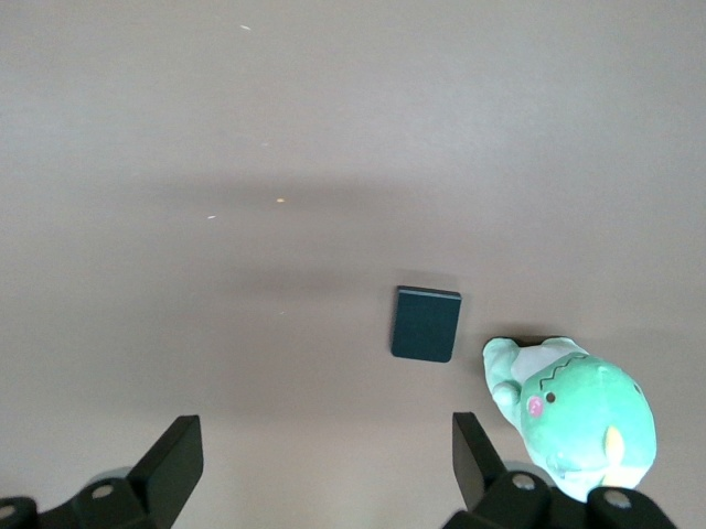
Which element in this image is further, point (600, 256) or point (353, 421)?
point (353, 421)

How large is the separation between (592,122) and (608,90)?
0.105 ft

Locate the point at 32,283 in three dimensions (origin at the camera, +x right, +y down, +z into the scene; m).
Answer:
(-0.405, 0.022, 0.529)

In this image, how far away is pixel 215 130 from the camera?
18.24 inches

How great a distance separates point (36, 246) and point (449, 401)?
21.22 inches

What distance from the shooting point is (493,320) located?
49.1 centimetres

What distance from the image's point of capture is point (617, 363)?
19.27 inches

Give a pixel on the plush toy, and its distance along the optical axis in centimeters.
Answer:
(574, 413), 33.4 centimeters

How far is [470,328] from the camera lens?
1.627 feet

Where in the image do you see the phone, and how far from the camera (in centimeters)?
(427, 322), 48.8 centimeters

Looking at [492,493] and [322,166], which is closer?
[492,493]

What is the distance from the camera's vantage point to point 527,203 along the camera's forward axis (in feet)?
1.490

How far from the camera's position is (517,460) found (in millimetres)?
534

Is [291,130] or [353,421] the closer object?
[291,130]

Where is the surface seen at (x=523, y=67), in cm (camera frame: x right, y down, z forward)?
(16.7, -19.8, 42.1)

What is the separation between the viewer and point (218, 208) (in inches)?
19.10

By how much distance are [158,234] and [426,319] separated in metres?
0.327

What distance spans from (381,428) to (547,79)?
1.437 feet

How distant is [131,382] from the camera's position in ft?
1.817
